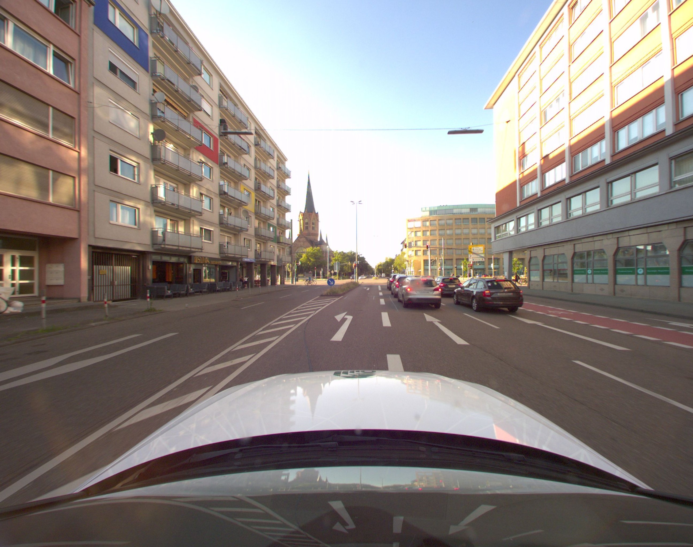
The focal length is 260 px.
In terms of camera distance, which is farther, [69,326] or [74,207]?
[74,207]

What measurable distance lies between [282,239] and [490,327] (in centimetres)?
3563

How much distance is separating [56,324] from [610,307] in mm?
22978

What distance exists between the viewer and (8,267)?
11.8 m

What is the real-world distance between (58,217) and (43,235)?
3.35 feet

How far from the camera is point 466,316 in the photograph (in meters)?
9.86

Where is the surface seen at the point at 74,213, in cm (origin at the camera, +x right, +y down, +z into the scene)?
(-1343, -279, 1258)

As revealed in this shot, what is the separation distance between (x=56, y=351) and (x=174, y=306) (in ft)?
28.7

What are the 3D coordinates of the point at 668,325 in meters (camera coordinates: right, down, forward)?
(10.30, 1.70, 8.41)

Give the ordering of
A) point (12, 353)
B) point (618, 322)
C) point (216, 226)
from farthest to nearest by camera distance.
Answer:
point (216, 226) → point (618, 322) → point (12, 353)

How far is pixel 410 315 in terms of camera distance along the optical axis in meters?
10.0

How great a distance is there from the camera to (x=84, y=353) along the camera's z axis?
5.60 m

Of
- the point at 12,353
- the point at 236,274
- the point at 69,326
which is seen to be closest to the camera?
the point at 12,353

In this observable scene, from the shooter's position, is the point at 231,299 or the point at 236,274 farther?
the point at 236,274

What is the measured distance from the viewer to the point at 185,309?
44.0 feet

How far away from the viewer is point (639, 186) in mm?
14830

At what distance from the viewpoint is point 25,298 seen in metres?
12.1

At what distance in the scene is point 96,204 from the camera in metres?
13.7

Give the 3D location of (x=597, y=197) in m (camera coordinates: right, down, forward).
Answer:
(16.79, -5.03, 17.72)

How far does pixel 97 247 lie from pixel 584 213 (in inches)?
1211

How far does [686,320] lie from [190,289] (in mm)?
26637

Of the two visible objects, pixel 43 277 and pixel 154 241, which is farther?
pixel 154 241

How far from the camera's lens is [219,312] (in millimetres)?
11693
